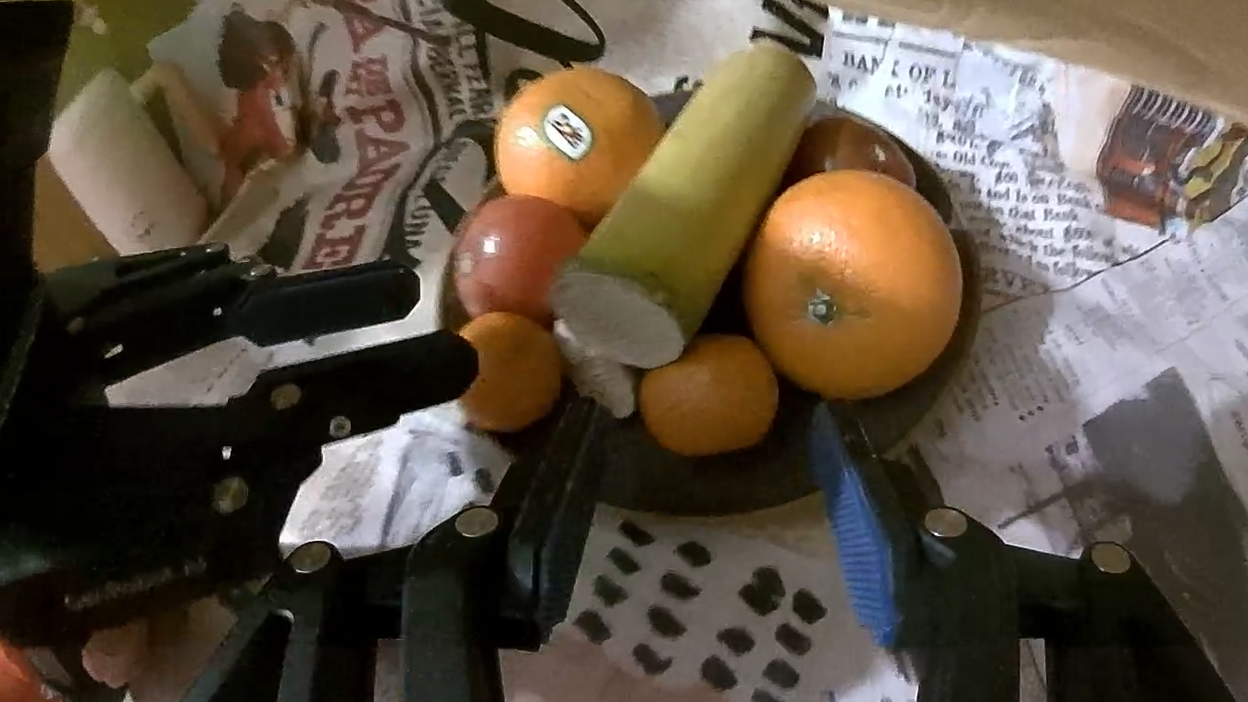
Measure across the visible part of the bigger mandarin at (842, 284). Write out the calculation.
Physical size ≈ 6.0 cm
Endpoints: (743, 284), (962, 284)
Size in pixels = 962 − 743 = 219 px
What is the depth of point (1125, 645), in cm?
4.6
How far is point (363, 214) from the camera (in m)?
0.262
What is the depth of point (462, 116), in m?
0.290
